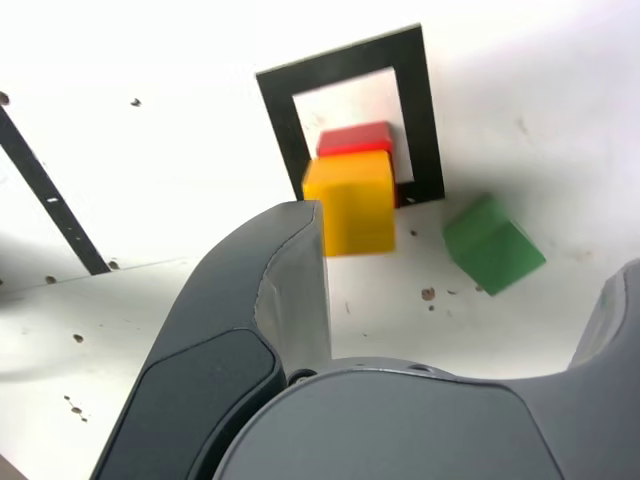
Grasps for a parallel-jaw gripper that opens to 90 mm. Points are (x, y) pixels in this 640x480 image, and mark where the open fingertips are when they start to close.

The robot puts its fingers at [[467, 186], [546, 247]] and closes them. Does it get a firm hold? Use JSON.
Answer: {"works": true}

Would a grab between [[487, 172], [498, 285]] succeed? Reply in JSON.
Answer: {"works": true}

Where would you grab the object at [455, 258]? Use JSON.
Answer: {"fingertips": [[435, 244], [538, 221]]}

